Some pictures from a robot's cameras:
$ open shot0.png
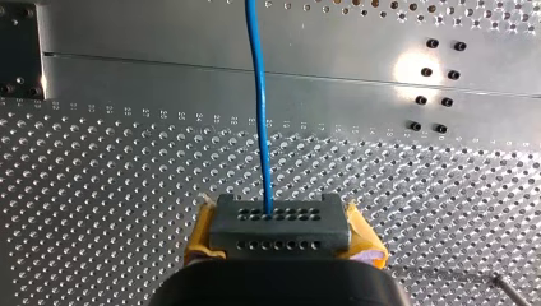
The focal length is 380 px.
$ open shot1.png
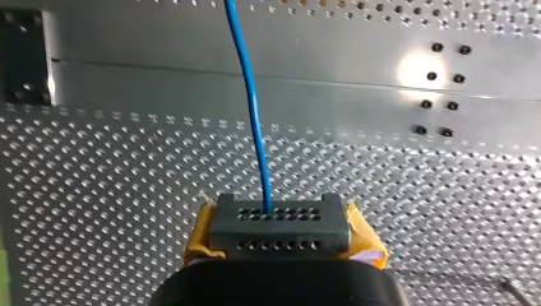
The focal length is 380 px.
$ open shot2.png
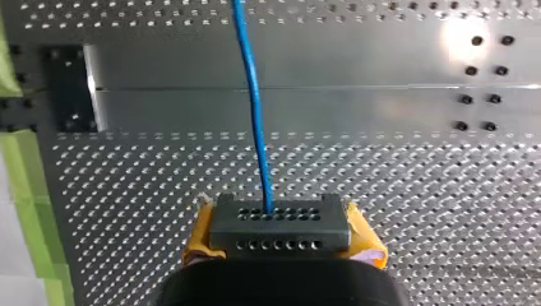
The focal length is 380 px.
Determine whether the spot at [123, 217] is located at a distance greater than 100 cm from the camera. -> no
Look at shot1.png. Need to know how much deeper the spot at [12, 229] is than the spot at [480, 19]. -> Approximately 7.7 cm.
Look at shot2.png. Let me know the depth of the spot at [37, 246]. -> Approximately 53.1 cm.
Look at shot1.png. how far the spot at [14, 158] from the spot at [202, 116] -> roughly 22.9 cm
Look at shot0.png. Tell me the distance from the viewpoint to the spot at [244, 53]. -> Depth: 41.6 cm.
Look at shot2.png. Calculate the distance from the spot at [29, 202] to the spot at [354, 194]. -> Straight line: 42.1 cm.
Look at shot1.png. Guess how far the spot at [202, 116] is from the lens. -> Close to 43.8 cm.
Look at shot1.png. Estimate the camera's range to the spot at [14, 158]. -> I'd say 45.4 cm.
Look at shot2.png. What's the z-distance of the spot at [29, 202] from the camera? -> The depth is 50.6 cm.
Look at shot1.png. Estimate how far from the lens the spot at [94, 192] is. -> The spot at [94, 192] sits about 46.8 cm away.
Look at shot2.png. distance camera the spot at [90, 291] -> Looks like 55.1 cm.
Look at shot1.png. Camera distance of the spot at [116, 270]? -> The camera is 49.9 cm from the spot at [116, 270].
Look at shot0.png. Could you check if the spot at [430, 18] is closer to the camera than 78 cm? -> yes
